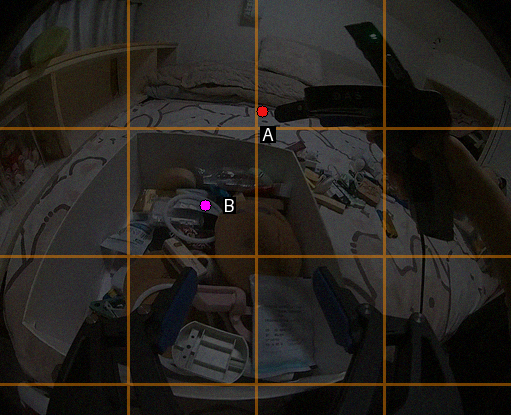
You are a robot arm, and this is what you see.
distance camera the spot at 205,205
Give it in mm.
Around 264 mm.
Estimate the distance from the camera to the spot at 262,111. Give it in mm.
It's 733 mm away.
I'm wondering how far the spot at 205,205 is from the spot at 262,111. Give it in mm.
Somewhere around 644 mm.
